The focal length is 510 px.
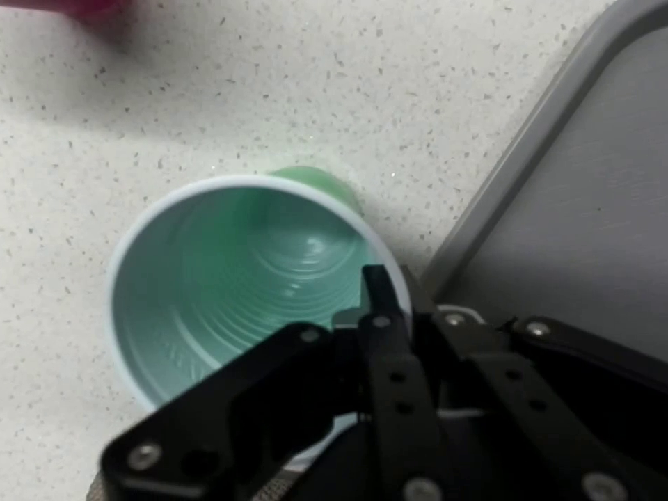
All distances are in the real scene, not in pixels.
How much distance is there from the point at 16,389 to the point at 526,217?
0.30 m

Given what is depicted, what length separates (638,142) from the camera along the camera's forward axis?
0.801 feet

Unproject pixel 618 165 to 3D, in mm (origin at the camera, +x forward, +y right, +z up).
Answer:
(247, 132, 40)

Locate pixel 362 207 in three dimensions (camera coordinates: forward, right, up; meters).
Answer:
(0.258, 0.014, 0.022)

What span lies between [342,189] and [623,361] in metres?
0.15

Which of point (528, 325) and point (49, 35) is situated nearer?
point (528, 325)

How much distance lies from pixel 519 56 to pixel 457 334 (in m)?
0.17

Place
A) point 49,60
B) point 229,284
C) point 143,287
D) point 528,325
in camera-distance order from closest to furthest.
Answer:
point 528,325
point 143,287
point 229,284
point 49,60

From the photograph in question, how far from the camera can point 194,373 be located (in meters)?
0.18

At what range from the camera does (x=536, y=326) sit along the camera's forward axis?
127 millimetres

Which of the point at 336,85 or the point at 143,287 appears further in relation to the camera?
the point at 336,85

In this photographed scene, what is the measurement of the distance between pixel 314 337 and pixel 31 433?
0.889ft

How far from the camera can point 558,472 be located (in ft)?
0.25

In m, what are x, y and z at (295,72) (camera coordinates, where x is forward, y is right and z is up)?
(0.241, -0.019, 0.085)

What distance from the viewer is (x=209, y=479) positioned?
0.258 ft

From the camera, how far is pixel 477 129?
0.25 meters

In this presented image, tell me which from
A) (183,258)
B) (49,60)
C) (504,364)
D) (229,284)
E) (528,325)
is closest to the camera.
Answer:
(504,364)

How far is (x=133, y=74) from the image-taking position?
24.2 cm

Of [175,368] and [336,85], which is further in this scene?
[336,85]

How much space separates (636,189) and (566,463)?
8.38 inches

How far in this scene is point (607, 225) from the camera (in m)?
0.26

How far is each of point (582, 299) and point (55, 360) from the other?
290 mm

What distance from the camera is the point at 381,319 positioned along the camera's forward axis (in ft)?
0.42
